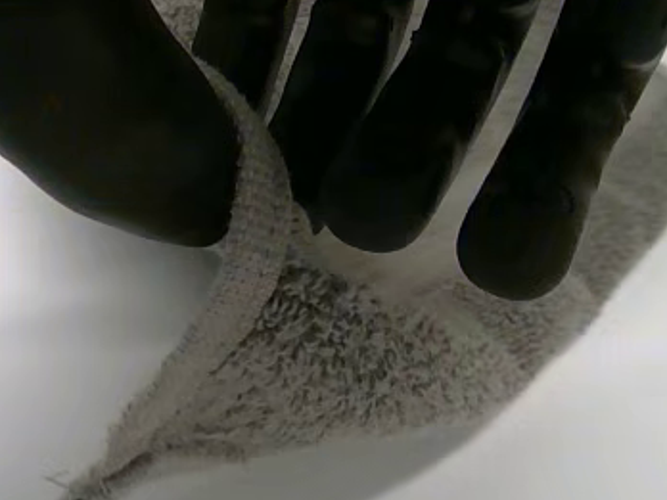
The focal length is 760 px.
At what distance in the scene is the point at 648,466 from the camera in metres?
0.341

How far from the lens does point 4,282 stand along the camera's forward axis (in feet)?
0.825

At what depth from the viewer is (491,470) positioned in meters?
0.306

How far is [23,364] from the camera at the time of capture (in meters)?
0.242

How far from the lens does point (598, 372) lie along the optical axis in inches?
13.97

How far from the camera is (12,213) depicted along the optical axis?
0.263 metres
